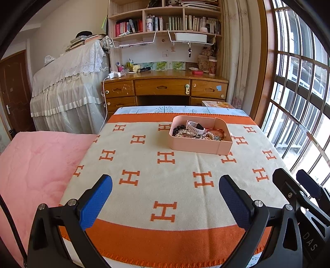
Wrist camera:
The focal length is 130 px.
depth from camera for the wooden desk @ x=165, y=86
103.6 cm.
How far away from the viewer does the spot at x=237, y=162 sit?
31.1 cm.
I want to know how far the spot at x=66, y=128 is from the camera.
122.4 cm.
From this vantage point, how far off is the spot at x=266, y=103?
71.0 cm.
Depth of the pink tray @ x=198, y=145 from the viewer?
33.4 cm.
